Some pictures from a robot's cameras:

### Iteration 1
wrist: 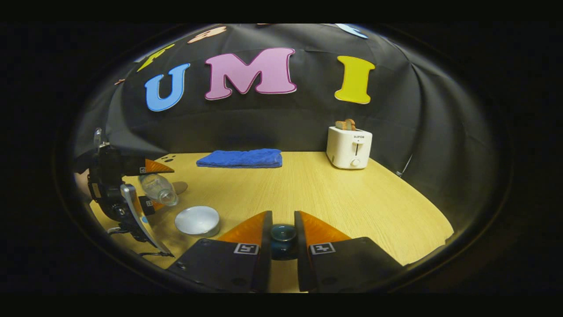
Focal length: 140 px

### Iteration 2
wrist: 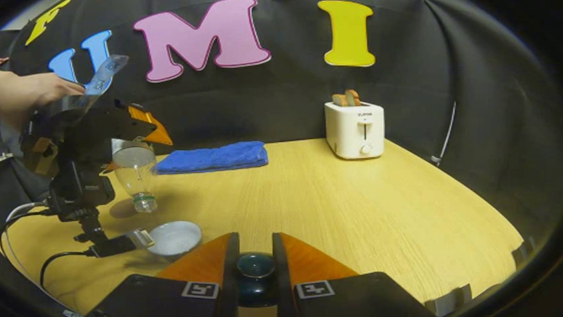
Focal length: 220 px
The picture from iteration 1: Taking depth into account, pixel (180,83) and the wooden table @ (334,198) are 90.0 cm apart.
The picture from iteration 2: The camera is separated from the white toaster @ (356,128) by 51.5 cm.
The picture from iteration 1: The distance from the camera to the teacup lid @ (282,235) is 10.3 cm.
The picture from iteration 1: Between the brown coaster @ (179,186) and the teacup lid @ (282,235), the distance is 45.9 cm.
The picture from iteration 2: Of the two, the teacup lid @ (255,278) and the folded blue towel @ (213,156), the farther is the folded blue towel.
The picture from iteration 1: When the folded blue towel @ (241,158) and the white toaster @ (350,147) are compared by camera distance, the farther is the folded blue towel.
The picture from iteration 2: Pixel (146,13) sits 45.0 cm from the camera.
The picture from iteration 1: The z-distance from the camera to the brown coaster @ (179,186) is 38.9 cm.
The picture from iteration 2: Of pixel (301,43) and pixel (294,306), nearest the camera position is pixel (294,306).
